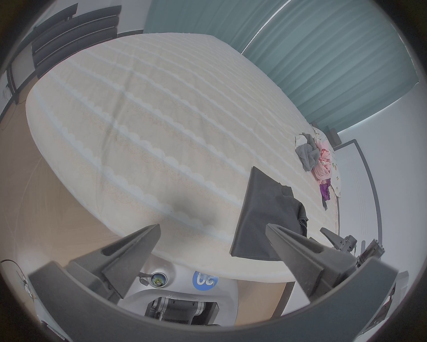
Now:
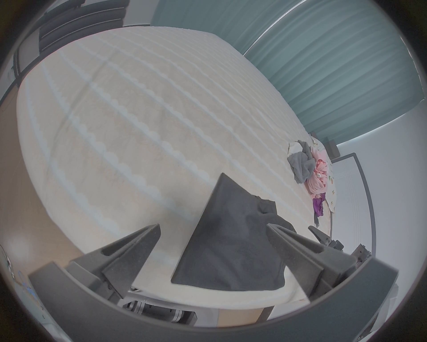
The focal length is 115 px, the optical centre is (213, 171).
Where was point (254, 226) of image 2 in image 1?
[280, 206]
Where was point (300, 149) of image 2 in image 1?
[305, 141]
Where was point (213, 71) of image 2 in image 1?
[226, 77]
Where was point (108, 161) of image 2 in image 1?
[169, 164]
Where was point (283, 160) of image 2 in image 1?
[292, 152]
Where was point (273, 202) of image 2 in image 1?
[290, 188]
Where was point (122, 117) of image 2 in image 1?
[170, 125]
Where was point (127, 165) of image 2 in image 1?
[187, 166]
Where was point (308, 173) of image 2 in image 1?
[314, 162]
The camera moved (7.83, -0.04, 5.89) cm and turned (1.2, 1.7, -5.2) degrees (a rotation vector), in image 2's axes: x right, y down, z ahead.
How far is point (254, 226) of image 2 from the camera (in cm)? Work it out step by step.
In image 1: (280, 206)
Lens distortion: too large to triangulate
Estimated depth ≈ 22.7 cm
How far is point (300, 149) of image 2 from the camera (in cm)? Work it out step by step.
In image 1: (305, 141)
Lens distortion: too large to triangulate
Estimated depth ≈ 48.7 cm
